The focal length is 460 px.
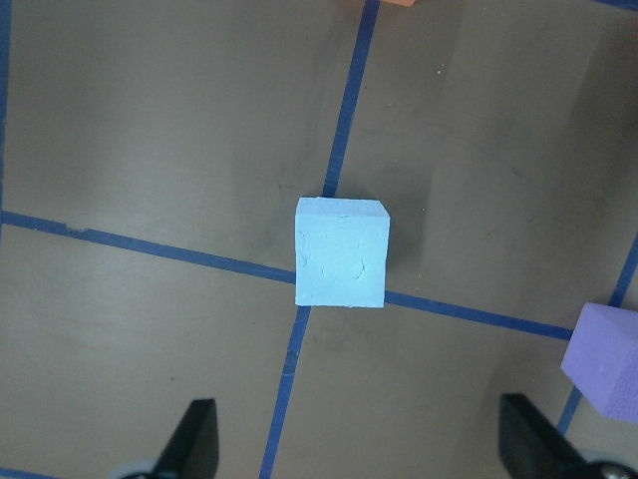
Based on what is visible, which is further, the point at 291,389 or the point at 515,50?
the point at 291,389

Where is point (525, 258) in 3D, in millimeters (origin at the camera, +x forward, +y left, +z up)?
(354, -156, -15)

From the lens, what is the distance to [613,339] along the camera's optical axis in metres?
0.322

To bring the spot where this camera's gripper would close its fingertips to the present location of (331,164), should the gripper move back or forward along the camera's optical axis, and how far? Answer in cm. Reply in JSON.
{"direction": "forward", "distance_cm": 17.8}

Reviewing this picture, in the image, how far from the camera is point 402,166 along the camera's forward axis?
0.337 meters

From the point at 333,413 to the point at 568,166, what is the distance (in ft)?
0.882

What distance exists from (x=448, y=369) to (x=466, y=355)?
0.019 meters

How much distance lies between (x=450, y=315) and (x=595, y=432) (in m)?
0.172

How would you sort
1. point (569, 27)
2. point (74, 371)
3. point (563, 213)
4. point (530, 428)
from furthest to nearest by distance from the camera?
1. point (74, 371)
2. point (563, 213)
3. point (569, 27)
4. point (530, 428)

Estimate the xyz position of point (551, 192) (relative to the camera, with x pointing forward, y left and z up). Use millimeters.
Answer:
(340, -169, 35)

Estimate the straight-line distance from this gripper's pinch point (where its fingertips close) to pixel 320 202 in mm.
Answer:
186

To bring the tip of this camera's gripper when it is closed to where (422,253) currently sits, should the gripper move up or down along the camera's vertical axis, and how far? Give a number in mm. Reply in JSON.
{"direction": "up", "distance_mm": 47}

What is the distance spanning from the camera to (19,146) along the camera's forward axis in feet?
1.106

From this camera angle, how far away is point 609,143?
0.330 metres

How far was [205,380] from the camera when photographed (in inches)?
15.24

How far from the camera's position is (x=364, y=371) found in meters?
0.383

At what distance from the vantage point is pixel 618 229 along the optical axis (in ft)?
1.138

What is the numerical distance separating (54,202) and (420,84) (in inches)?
11.10

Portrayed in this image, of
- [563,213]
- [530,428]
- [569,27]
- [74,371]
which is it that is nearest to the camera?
[530,428]

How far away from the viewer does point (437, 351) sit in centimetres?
37.7

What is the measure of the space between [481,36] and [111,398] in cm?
40.4

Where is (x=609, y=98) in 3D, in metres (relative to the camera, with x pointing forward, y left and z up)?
(0.322, -0.201, 0.099)

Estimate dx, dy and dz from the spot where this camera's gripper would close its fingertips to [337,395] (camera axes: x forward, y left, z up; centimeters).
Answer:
(22.9, -0.2, -7.3)

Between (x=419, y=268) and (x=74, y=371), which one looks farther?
(x=74, y=371)

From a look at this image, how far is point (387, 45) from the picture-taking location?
0.315 m

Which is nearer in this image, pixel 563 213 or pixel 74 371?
pixel 563 213

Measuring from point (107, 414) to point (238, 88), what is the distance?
29.5 centimetres
